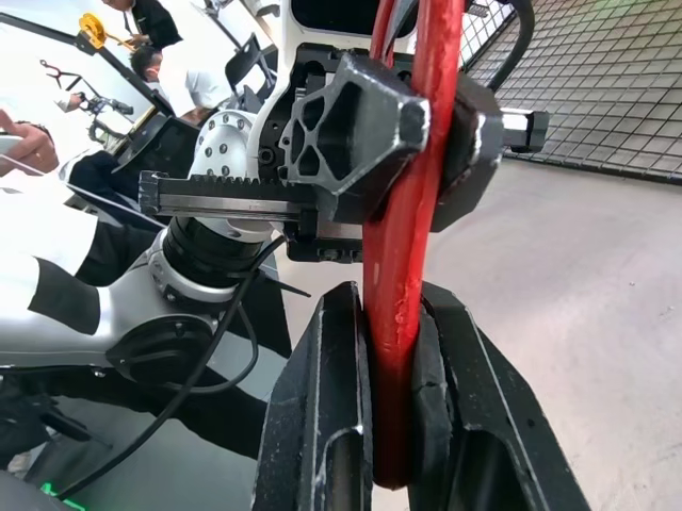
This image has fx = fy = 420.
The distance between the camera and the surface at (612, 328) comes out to 243 millimetres.
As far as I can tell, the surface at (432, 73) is 62 millimetres from the camera.
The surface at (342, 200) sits 72 millimetres from the camera.
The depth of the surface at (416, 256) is 67 millimetres.
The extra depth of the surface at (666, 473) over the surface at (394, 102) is 130 millimetres.
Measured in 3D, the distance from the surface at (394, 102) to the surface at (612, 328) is 246 millimetres.
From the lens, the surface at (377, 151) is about 64 millimetres away.
